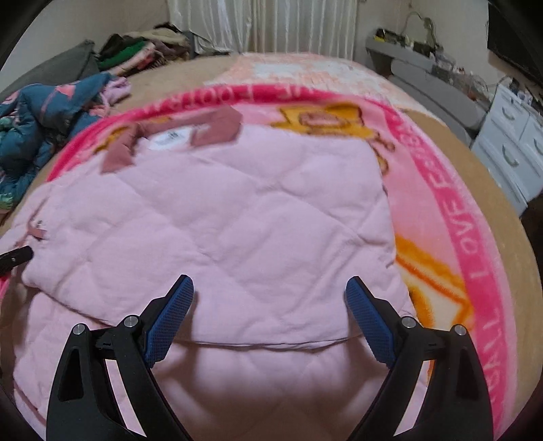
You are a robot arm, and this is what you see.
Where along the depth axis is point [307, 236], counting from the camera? Approximately 14 cm.
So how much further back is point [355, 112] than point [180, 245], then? Approximately 21 cm.
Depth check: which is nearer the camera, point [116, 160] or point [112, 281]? Point [112, 281].
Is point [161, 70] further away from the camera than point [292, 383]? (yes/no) Yes.
